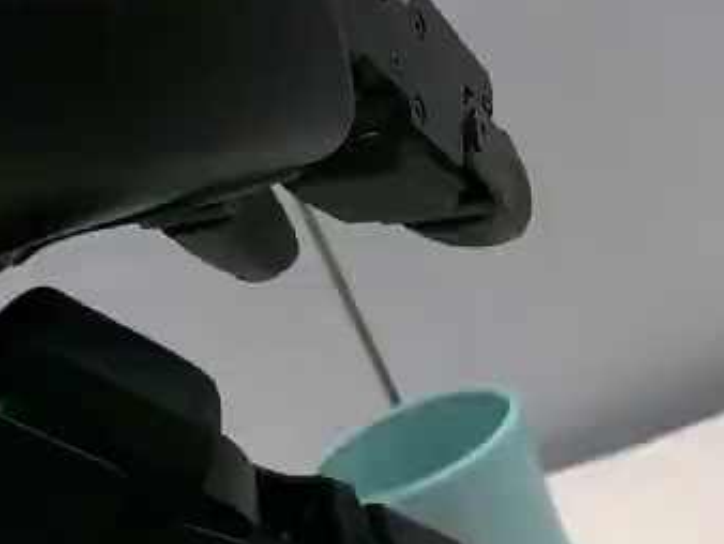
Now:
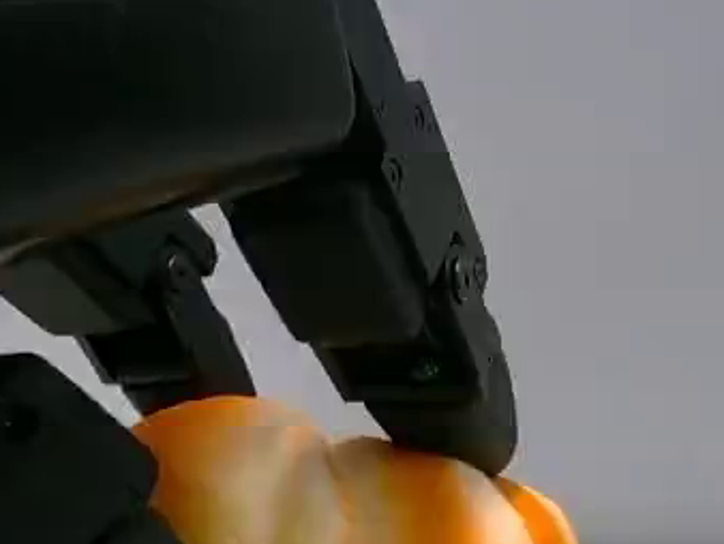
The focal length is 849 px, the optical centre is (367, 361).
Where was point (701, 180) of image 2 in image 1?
[578, 52]
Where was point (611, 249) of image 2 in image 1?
[525, 140]
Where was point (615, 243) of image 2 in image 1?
[527, 133]
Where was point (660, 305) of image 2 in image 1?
[585, 171]
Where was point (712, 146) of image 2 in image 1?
[575, 20]
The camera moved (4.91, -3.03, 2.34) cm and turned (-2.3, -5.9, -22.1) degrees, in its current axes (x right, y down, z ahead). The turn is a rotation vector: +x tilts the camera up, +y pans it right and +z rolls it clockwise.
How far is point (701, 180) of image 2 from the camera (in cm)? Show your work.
Same point in image 1: (578, 52)
Lens distortion: small
With the camera's turn undone = (578, 52) rotated by (2.3, 5.9, 22.1) degrees = (790, 126)
Disparity in x = 790 - 701 = 89 px
Pixels from centre = 790 - 367 = 423 px
Depth = (focal length * move right - pixels from centre * move ahead) / disparity = (849 * 4.91 - 423 * 2.34) / 89 = (4168.59 - 989.82) / 89 = 3178.77 / 89 = 35.7 cm
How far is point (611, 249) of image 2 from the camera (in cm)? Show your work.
Same point in image 1: (525, 140)
Lens distortion: small
With the camera's turn undone = (525, 140) rotated by (2.3, 5.9, 22.1) degrees = (699, 193)
Disparity in x = 699 - 611 = 88 px
Pixels from centre = 699 - 367 = 332 px
Depth = (focal length * move right - pixels from centre * move ahead) / disparity = (849 * 4.91 - 332 * 2.34) / 88 = (4168.59 - 776.88) / 88 = 3391.71 / 88 = 38.5 cm
